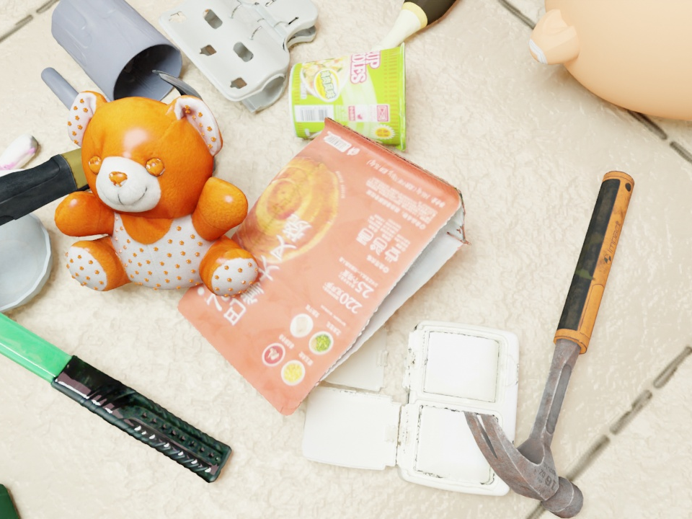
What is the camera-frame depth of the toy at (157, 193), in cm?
52.8
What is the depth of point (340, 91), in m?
0.59
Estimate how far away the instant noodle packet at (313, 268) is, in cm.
56.6
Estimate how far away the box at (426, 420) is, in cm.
57.2
